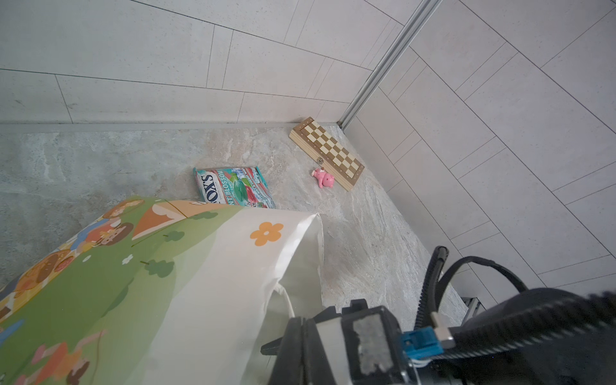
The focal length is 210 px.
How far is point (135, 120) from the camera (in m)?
0.450
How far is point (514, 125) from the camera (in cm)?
55.1
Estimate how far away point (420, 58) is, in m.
0.661
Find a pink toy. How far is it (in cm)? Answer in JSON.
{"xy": [326, 178], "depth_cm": 60.8}
